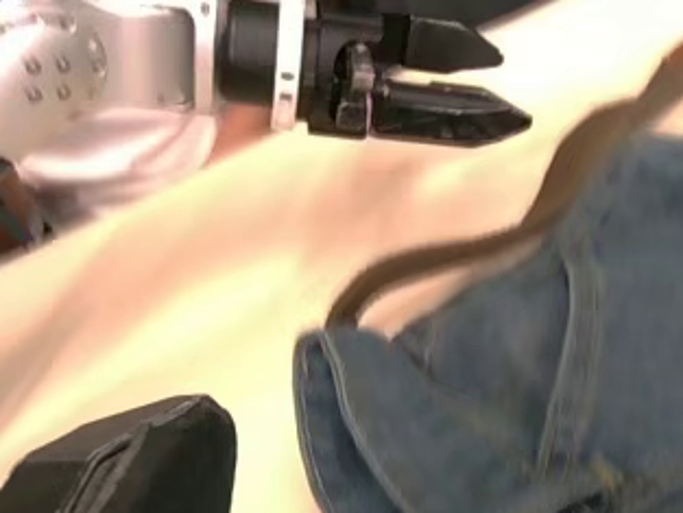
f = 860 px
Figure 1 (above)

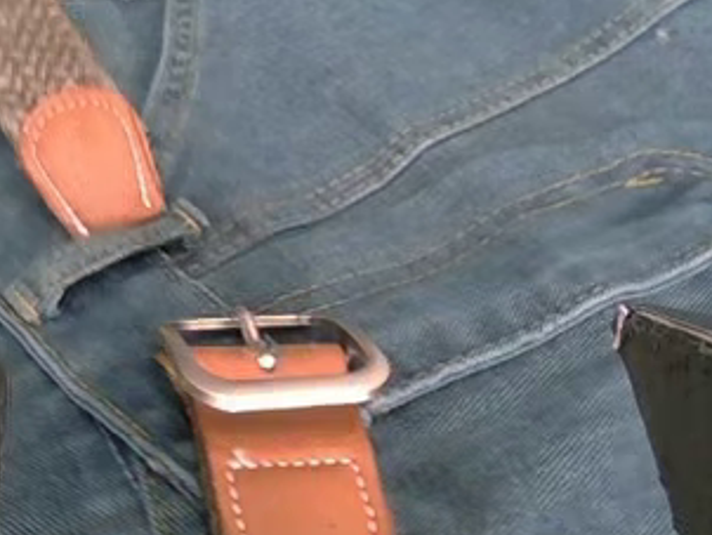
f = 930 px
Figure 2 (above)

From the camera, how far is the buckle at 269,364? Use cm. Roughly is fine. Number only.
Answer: 18
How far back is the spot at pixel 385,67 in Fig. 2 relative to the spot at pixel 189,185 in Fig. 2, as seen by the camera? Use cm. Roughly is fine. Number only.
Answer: 4
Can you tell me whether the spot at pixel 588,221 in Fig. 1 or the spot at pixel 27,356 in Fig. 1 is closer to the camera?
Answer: spot at pixel 588,221 in Fig. 1
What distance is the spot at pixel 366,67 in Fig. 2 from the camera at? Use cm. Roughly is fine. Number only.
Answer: 28
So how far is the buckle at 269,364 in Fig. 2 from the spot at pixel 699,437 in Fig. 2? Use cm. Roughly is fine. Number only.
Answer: 10
